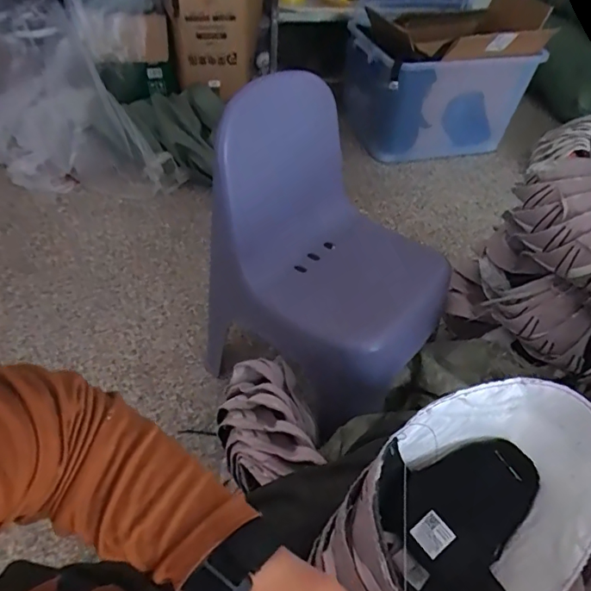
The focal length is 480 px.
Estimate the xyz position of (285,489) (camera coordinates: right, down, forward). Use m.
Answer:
(-0.010, 0.196, 0.487)

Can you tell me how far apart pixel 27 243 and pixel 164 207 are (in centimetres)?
36.8

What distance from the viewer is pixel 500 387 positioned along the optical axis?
40.8cm

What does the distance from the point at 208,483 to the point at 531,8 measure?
5.625 feet

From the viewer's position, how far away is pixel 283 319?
904 millimetres

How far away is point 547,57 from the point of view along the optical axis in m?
1.460

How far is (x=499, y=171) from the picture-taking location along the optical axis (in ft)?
5.309

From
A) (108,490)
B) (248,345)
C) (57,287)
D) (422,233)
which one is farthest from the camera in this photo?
(422,233)

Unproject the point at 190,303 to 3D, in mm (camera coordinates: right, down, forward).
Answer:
(-255, 20, 1181)

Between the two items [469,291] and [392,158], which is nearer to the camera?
[469,291]

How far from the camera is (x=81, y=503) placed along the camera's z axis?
0.925 feet

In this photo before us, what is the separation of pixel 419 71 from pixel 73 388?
1.369m

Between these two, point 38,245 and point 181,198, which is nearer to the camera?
point 38,245

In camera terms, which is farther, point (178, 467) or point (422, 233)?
point (422, 233)

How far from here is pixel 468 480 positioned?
0.405 meters

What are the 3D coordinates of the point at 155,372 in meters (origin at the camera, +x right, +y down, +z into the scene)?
(-0.303, 0.167, 1.048)

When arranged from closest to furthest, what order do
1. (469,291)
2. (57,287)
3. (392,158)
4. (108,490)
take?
(108,490), (469,291), (57,287), (392,158)

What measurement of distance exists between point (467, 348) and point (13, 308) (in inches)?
39.81

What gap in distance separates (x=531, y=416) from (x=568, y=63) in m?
1.532

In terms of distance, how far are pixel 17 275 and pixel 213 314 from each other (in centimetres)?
60.4

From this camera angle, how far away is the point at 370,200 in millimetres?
1478

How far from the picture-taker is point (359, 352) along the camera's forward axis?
0.775 metres

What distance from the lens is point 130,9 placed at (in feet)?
4.684
